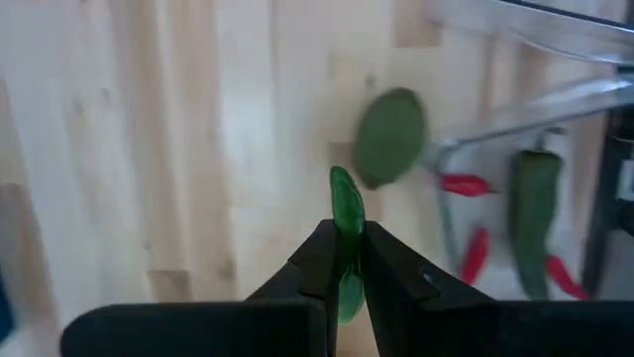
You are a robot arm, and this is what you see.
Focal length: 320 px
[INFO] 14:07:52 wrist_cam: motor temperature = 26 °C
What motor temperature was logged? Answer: The logged motor temperature was 26 °C.
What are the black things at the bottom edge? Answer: Gripper fingers
Please report the distance between the lens and pixel (229, 66). Answer: Approximately 25.6 cm.
Checking: how far is the slim translucent green pod @ (346, 210) from my camera right now? Answer: Somewhere near 10.3 cm.
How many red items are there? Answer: There are three red items.
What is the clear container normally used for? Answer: It is used for holding or storing things.
What's the distance to the rounded dark green vegetable @ (389, 136) from the camera position? Answer: Around 22.7 cm.
